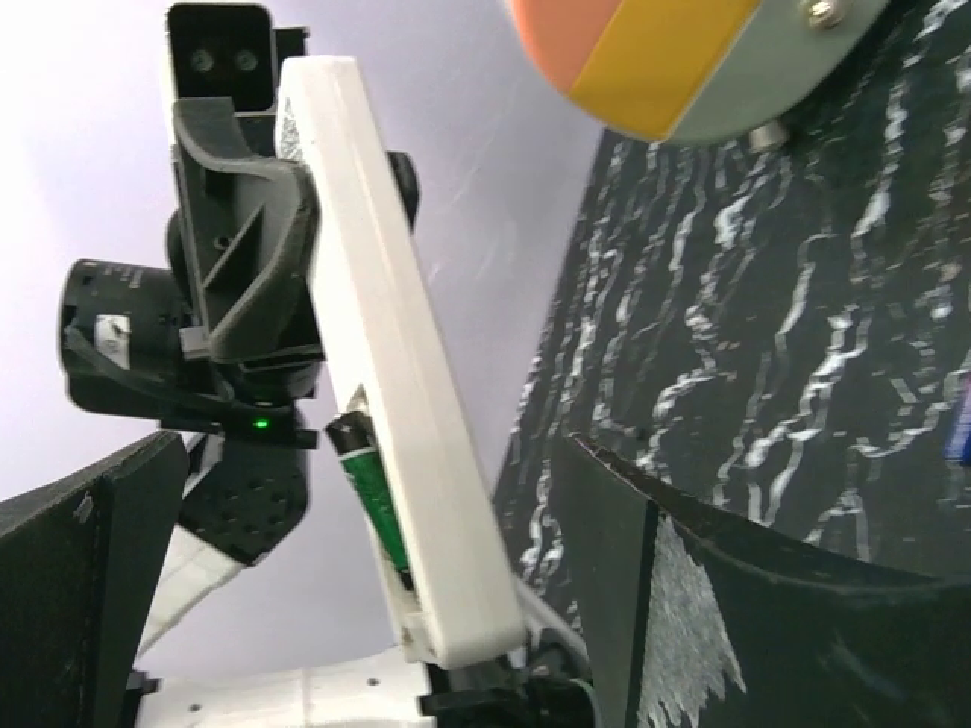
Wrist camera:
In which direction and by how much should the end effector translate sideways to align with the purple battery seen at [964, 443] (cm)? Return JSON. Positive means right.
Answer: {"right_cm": 27.9}
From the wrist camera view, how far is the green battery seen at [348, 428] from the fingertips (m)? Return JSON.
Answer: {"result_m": 0.006}
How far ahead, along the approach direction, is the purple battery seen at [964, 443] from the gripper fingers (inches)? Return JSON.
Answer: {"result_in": 3.4}
